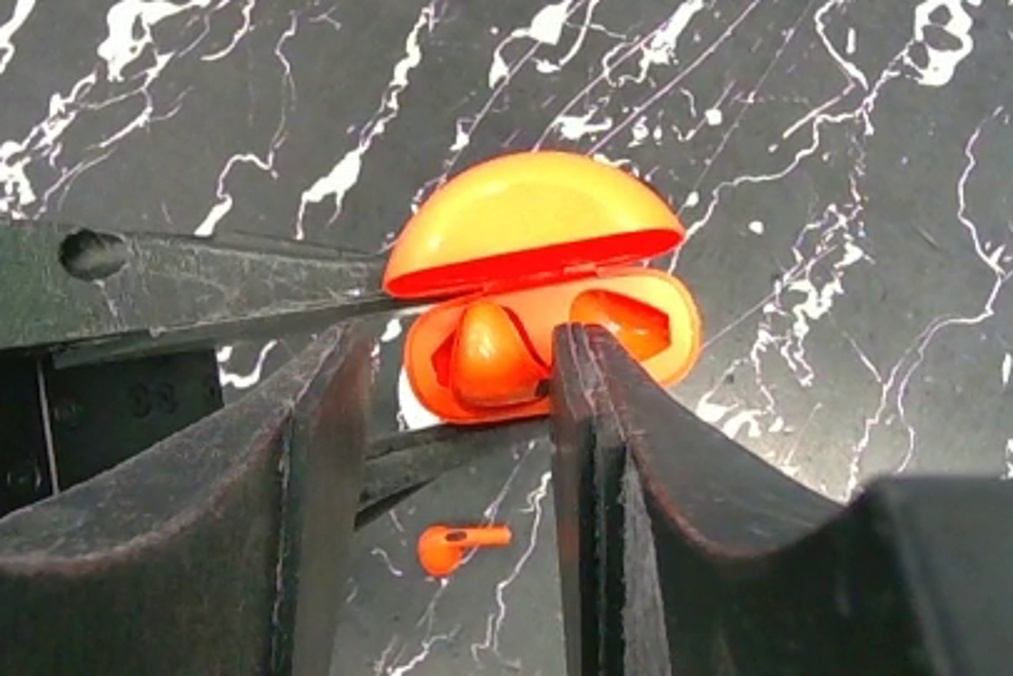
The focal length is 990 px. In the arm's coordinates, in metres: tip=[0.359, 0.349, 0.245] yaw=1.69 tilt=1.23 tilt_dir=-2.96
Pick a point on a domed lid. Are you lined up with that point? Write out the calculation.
Domed lid: pixel (535, 215)
Going straight down, the gripper lands at: (464, 349)
Offset right in the picture: about 0.013 m
Offset up in the picture: about 0.018 m
Picture right, in the arm's axes = (cos(yaw), sin(yaw)) = (cos(1.69), sin(1.69)) = (-0.119, 0.993)
Picture up, in the arm's axes = (-sin(yaw), cos(yaw)) = (-0.993, -0.119)
Move = offset right * picture right + offset up * picture up = 0.013 * (-0.119, 0.993) + 0.018 * (-0.993, -0.119) = (-0.019, 0.011) m
Target = tip + move = (0.359, 0.349) + (-0.019, 0.011) = (0.340, 0.360) m
Length of the move = sqrt((-0.019)^2 + 0.011^2) = 0.022 m
Lined up (within 0.02 m)? 0.022 >= 0.02, so no
